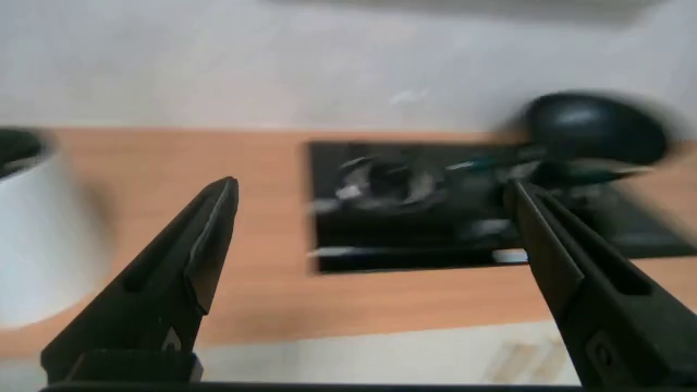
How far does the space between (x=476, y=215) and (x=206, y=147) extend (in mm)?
554

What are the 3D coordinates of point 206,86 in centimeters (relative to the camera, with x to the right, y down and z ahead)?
(-32.1, -24.7, 81.2)

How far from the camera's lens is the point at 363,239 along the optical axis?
56.8cm

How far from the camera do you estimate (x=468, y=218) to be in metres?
0.627

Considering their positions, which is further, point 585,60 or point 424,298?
point 585,60

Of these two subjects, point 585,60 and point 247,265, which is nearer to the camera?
point 247,265

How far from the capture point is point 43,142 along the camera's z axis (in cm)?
40.2

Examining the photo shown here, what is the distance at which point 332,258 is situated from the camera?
20.90 inches

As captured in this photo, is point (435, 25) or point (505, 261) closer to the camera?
point (505, 261)

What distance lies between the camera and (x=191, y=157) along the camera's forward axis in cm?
71.2

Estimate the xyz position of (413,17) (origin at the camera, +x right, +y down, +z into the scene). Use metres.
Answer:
(0.145, -0.382, 0.768)

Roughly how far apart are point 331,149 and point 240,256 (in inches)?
12.84

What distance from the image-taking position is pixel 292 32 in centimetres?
75.8

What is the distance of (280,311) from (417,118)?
654 millimetres

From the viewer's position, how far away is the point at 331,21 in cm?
75.4

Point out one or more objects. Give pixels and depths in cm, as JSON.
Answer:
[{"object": "hob", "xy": [468, 212], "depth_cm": 63.9}, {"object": "holder", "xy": [26, 240], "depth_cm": 39.6}]

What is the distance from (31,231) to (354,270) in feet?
1.289

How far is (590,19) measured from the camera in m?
0.792
